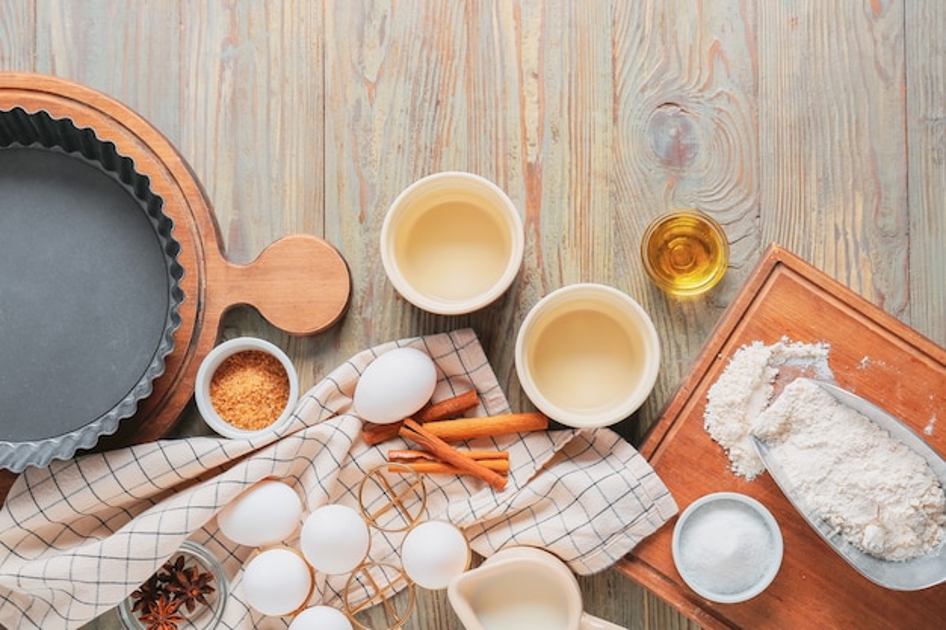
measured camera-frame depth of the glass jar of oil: 93.2 cm
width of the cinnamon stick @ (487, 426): 1.3 cm
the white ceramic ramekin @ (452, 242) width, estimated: 9.5 cm
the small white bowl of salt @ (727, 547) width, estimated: 7.2 cm
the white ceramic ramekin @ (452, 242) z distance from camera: 91.4 cm
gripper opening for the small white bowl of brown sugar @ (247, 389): 7.0 cm
